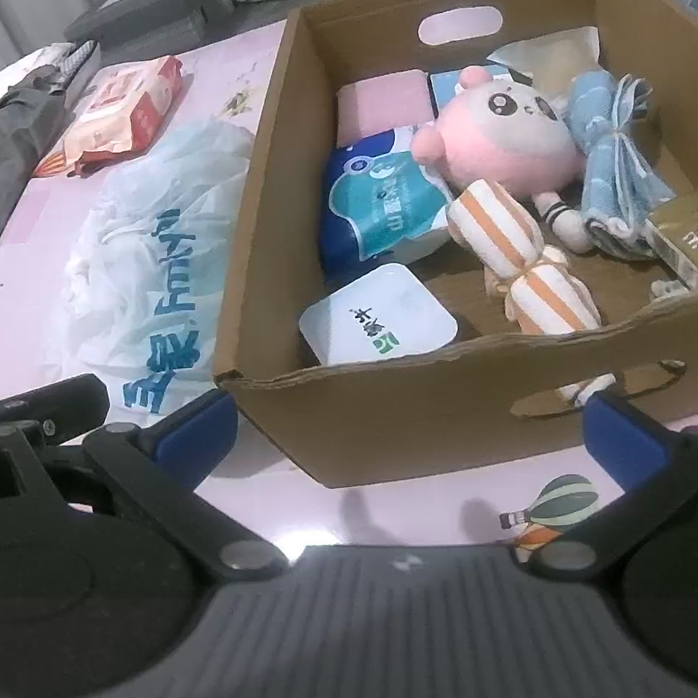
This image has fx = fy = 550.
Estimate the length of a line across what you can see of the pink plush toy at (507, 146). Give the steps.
Real size ≈ 9.2 cm
Endpoints: (446, 105), (566, 185)
Size in the image = √((566 − 446)² + (185 − 105)²) = 144 px
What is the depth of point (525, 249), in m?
0.273
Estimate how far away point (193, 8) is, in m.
1.685
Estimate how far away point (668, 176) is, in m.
0.363
